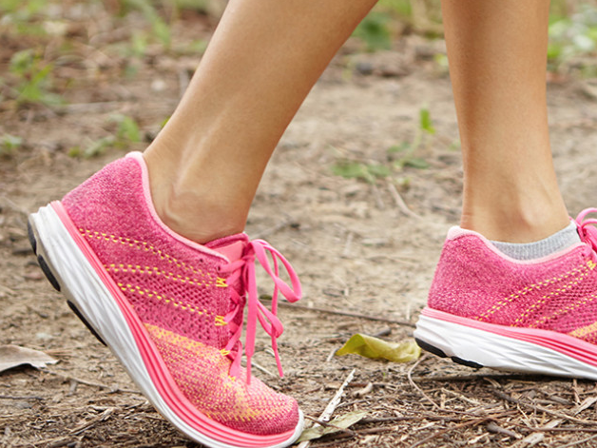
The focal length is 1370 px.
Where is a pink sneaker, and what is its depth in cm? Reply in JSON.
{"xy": [558, 316], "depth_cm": 121.7}
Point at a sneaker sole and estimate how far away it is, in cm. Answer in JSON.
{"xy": [545, 353], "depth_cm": 121.6}
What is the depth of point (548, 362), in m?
1.220
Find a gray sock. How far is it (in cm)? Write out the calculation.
Location: (539, 245)
Endpoints: (501, 252), (578, 237)
Size in pixels = √((578 − 501)² + (252 − 237)²) = 78 px
Real size ≈ 7.0 cm
Depth = focal length × real size ÷ size in pixels = 1370 × 7.0 ÷ 78 = 122.9 cm
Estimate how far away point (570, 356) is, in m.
1.218
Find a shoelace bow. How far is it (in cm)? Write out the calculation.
Location: (252, 301)
Endpoints: (246, 383), (263, 240)
Size in pixels = √((263 − 246)² + (383 − 240)²) = 144 px
Real size ≈ 11.5 cm
Depth = focal length × real size ÷ size in pixels = 1370 × 11.5 ÷ 144 = 109.4 cm
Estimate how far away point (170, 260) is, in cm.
103.5
